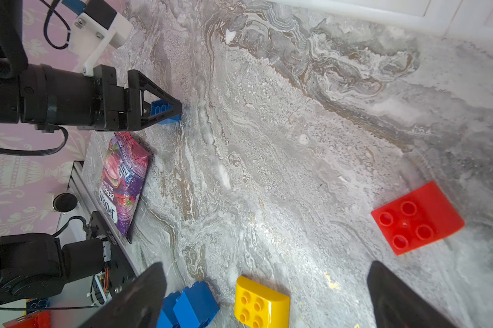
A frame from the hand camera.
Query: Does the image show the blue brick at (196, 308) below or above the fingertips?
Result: below
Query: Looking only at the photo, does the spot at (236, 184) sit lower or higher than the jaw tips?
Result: higher
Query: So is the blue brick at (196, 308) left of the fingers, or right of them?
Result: left
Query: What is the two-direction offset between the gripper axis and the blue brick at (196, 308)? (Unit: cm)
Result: 7.6 cm left / 16.7 cm down
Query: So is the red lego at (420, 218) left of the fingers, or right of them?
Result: right
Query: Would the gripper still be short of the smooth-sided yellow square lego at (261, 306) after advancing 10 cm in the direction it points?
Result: no
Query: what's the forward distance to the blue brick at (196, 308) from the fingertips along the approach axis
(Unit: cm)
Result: 7.7 cm
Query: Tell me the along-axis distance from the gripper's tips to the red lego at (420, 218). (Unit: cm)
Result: 4.5 cm
